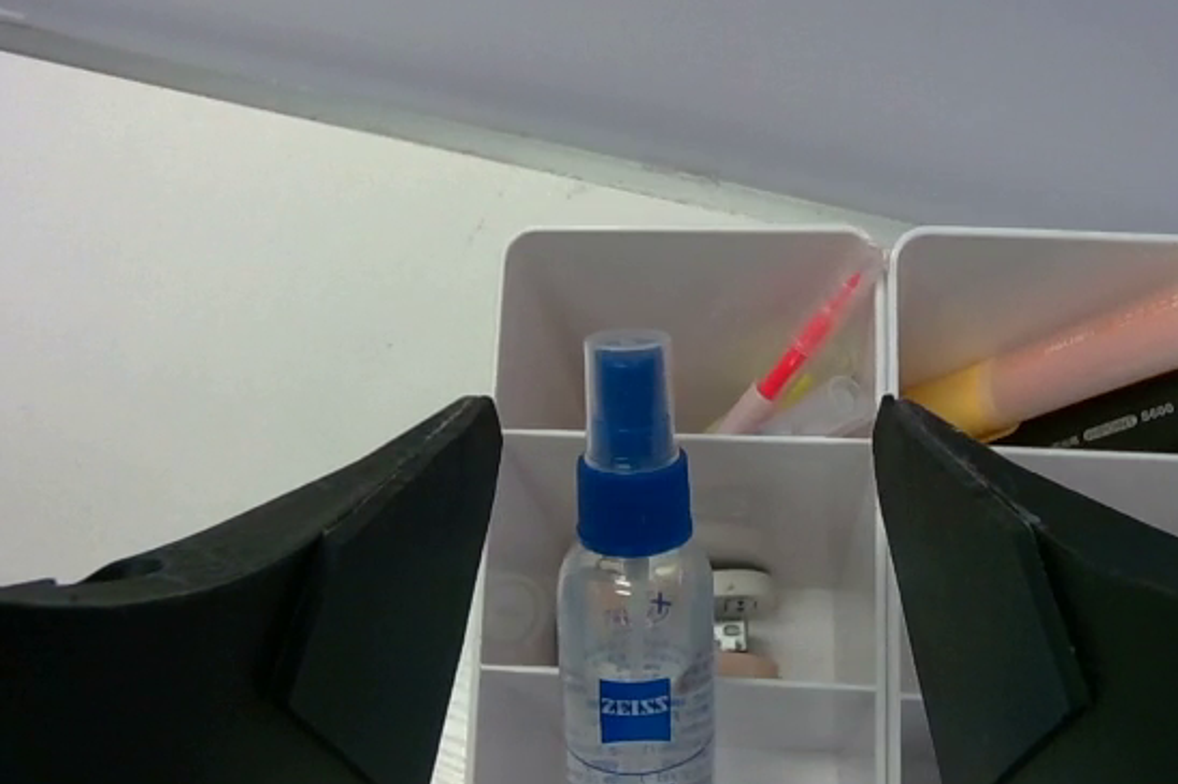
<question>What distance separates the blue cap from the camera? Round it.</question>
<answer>16 cm</answer>
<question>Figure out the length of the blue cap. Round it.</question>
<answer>4 cm</answer>
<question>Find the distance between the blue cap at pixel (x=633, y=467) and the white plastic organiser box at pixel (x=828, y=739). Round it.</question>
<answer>12 cm</answer>
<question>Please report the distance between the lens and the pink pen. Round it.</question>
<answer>23 cm</answer>
